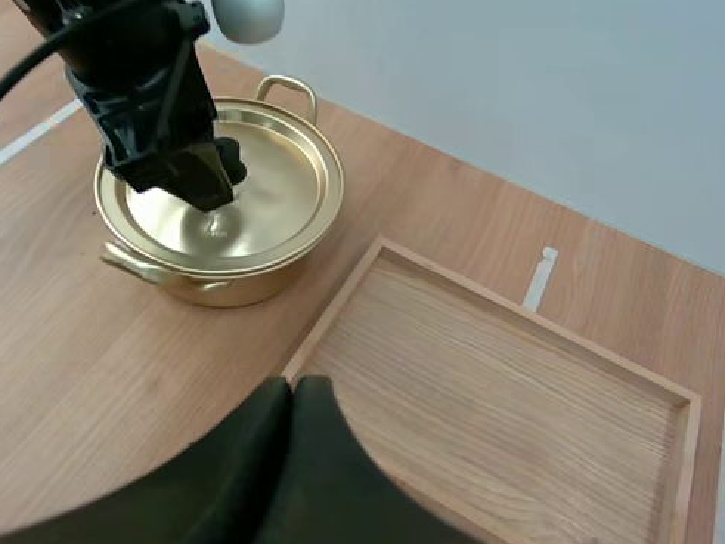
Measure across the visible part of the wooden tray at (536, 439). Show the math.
True size ≈ 25.9 cm
Edge pixels: (310, 332), (685, 520)
Size in pixels = √((685 - 310)² + (520 - 332)²) = 419 px
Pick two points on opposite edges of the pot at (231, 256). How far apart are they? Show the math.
True size ≈ 17.6 cm
Edge pixels: (102, 258), (337, 158)
Size in pixels = √((337 - 102)² + (258 - 158)²) = 255 px
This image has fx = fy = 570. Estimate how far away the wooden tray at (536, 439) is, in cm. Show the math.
Depth = focal length · true size / size in pixels = 570 · 25.9 / 419 = 35.2 cm
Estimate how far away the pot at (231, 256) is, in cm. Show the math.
Depth = focal length · true size / size in pixels = 570 · 17.6 / 255 = 39.3 cm
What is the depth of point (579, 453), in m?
0.377
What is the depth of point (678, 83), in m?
0.406
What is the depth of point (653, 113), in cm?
42.9
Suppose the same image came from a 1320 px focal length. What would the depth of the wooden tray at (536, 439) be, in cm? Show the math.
Depth = focal length · true size / size in pixels = 1320 · 25.9 / 419 = 81.6 cm
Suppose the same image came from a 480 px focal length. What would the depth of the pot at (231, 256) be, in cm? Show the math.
Depth = focal length · true size / size in pixels = 480 · 17.6 / 255 = 33.1 cm
